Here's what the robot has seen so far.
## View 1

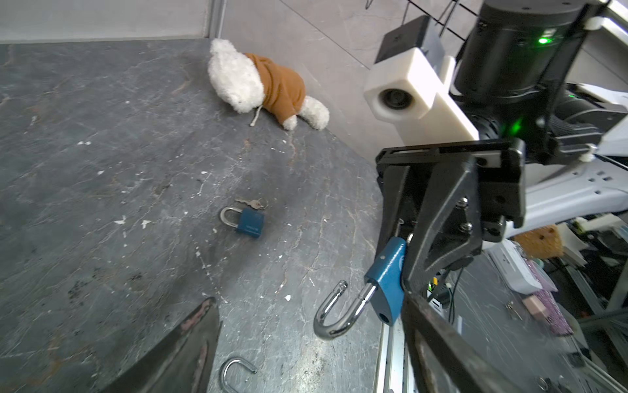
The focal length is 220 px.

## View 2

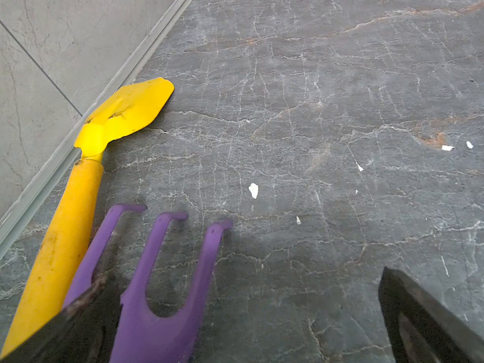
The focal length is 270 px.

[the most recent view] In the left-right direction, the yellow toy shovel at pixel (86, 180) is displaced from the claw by 0.100 m left.
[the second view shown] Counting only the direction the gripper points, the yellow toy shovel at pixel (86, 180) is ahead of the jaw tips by 0.076 m.
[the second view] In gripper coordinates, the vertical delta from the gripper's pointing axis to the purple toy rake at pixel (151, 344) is 0.042 m down.
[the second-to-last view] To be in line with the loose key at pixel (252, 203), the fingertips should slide 0.097 m left.
